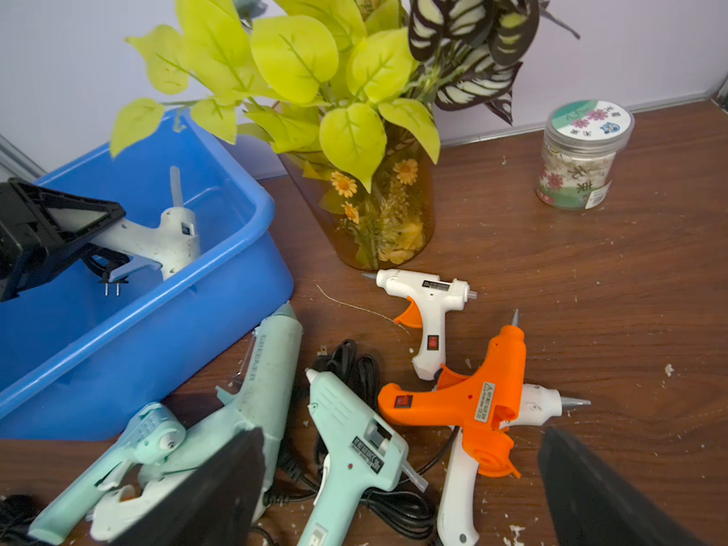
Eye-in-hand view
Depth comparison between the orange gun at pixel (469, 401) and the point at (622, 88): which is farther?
The point at (622, 88)
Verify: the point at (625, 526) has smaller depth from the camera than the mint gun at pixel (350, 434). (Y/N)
Y
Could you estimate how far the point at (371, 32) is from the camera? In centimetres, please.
24.8cm
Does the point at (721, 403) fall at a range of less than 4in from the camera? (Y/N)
N
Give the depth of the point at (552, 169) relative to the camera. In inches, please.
13.4in
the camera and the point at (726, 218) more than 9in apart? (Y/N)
Y
